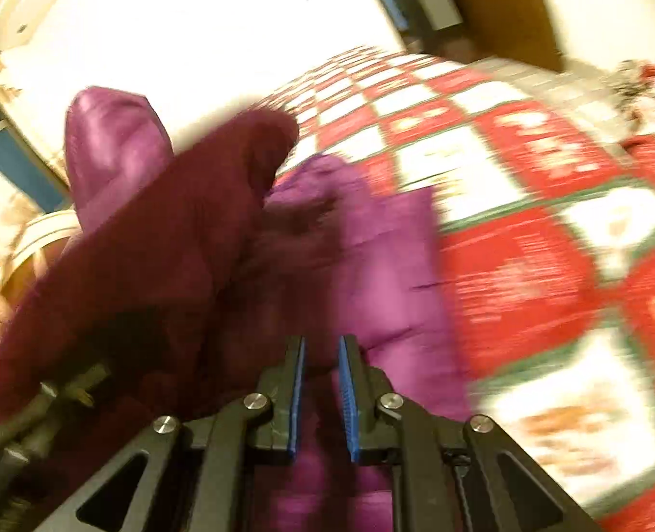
<question>Please report the distance between the lens and the spot at [286, 20]. Report lengths in cm. Leave out the unit.</question>
<answer>153</answer>
<question>For my depth test, please say which of the spot at [265, 451] and the spot at [484, 53] is the farther object.</question>
<answer>spot at [484, 53]</answer>
<question>what depth is the spot at [276, 47] at
Report lengths in cm. Leave out the unit.</question>
<answer>166</answer>
<question>Tell me if the spot at [506, 77] is farther away than the spot at [487, 352]. Yes or no?</question>
<answer>Yes</answer>
<question>Range to the spot at [368, 22]? Report lengths in cm. Leave out the unit.</question>
<answer>159</answer>
<question>Distance between the spot at [265, 451] and the spot at [368, 22] please
Report lengths in cm. Leave out the unit.</question>
<answer>237</answer>
<question>What is the direct line distance between the spot at [276, 47] and the spot at [506, 77]? Report lengths in cm. Leave out the unit.</question>
<answer>164</answer>
